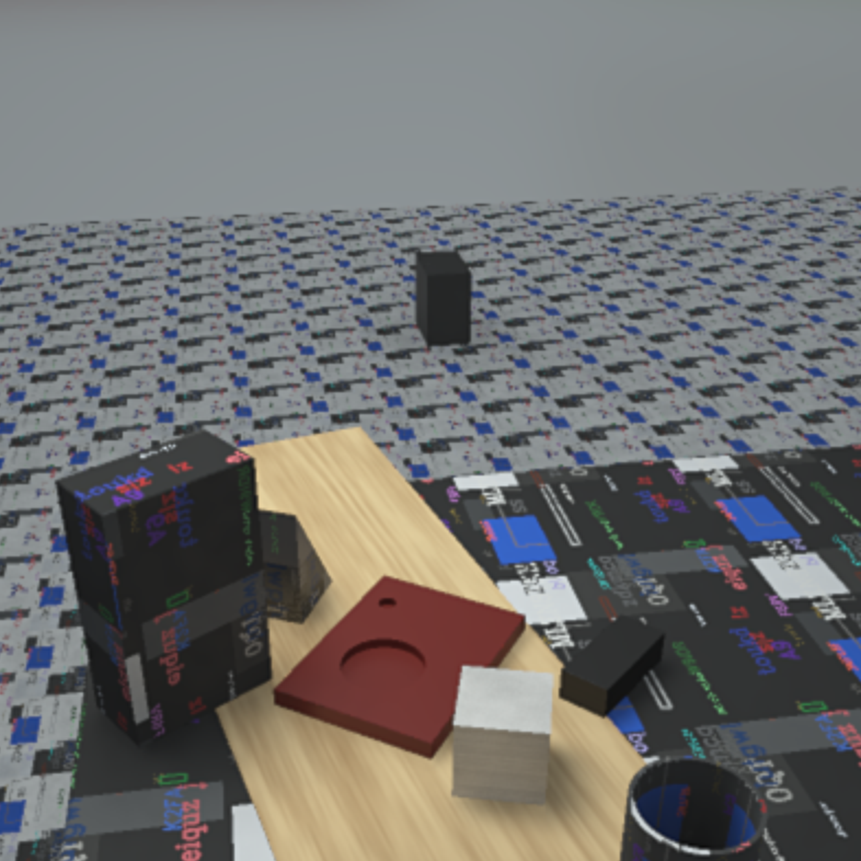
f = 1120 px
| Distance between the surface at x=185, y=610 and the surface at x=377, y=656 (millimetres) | 135 |
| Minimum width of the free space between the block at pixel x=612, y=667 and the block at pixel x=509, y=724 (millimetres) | 37 |
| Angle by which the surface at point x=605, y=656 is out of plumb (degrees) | 90 |
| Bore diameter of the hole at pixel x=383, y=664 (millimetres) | 52 |
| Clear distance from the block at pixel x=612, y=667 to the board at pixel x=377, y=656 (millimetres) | 43 |
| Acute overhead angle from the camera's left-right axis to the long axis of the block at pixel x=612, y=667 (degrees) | 53 |
